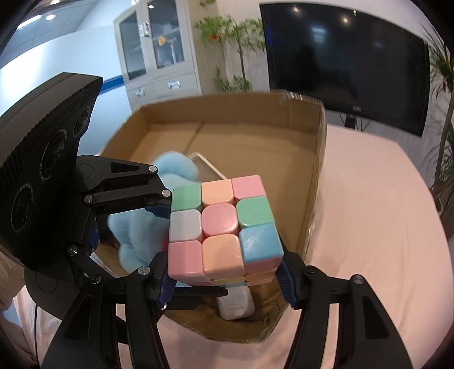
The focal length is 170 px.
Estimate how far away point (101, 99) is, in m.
1.09
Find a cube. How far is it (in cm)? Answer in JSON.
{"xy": [224, 230], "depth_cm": 8.2}
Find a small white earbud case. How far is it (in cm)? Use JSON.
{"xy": [235, 304], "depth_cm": 16.7}
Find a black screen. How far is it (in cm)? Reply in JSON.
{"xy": [340, 60], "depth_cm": 59.2}
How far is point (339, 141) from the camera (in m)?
0.51
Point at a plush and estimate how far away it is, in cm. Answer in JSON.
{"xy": [136, 227], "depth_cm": 18.2}
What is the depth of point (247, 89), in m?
1.20
